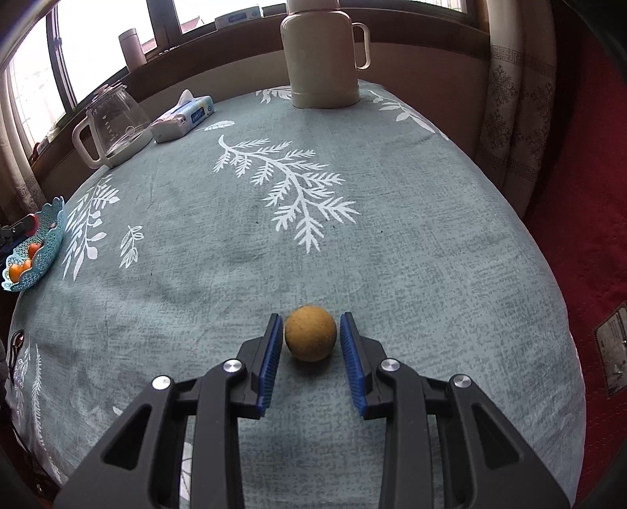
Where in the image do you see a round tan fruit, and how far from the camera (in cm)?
[311,338], 10.2 cm

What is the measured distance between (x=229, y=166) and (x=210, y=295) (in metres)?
0.169

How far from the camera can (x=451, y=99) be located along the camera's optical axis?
0.566m

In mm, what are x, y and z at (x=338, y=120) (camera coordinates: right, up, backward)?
(38, 191, -294)

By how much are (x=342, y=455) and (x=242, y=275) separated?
126 mm

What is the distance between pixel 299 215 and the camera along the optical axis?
185mm

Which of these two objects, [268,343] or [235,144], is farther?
[235,144]

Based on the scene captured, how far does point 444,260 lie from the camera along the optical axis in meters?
0.135

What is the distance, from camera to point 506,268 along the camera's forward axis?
118 millimetres

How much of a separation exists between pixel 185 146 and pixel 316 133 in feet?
0.725

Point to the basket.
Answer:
[47,231]

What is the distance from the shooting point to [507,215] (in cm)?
14.5

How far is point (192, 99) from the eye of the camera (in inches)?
16.01

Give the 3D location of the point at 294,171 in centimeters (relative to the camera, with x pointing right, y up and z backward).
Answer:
(-1.6, 8.5, -22.4)

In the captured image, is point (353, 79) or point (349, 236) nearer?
point (349, 236)

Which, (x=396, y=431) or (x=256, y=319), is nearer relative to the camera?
(x=396, y=431)

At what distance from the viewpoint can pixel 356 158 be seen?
227 mm

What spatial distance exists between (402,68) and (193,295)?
768mm

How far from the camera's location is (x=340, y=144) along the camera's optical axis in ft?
0.824
